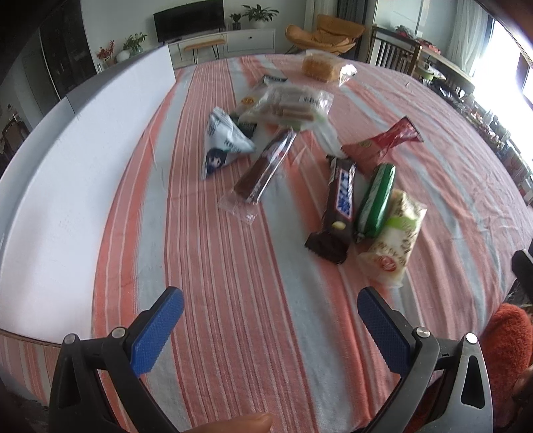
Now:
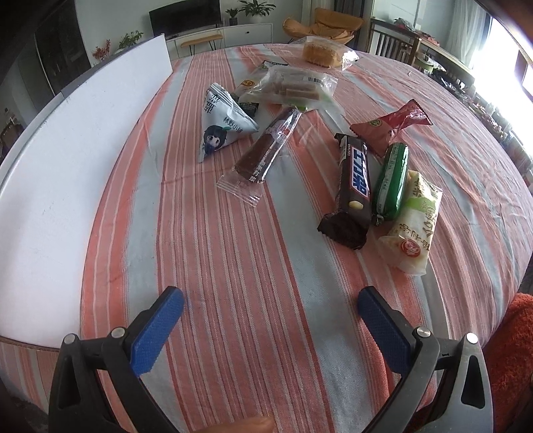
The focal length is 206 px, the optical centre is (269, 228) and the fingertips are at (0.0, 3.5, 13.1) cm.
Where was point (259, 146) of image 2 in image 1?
[255, 168]
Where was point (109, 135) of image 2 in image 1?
[117, 149]
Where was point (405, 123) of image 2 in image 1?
[395, 143]
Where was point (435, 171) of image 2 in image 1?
[422, 188]
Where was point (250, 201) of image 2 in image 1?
[247, 220]
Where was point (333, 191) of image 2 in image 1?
[321, 211]
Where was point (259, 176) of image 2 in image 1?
[254, 197]
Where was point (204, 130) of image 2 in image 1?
[206, 151]
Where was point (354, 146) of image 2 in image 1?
[343, 168]
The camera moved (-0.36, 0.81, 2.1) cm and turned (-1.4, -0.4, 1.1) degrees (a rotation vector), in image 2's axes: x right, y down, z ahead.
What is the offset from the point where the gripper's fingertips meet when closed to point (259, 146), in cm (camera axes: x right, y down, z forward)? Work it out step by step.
Same point in image 1: (255, 168)
Lens distortion: too large to triangulate
Depth ≈ 14.9 cm
Right of the camera ≈ -0.8 cm
Down from the camera ≈ -6.4 cm
Offset = (right, down, depth) - fingertips = (-0.8, -6.4, 14.9) - (0.0, 3.5, 13.1) = (-0.8, -9.9, 1.8) cm
Between the fingers? no
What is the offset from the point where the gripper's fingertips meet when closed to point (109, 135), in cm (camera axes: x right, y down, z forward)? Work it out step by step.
Same point in image 1: (117, 149)
Lens distortion: too large to triangulate
Depth ≈ 15.2 cm
Right of the camera ≈ -17.0 cm
Down from the camera ≈ -10.0 cm
Offset = (right, down, depth) - fingertips = (-17.0, -10.0, 15.2) - (0.0, 3.5, 13.1) = (-17.0, -13.5, 2.1) cm
Between the fingers? no
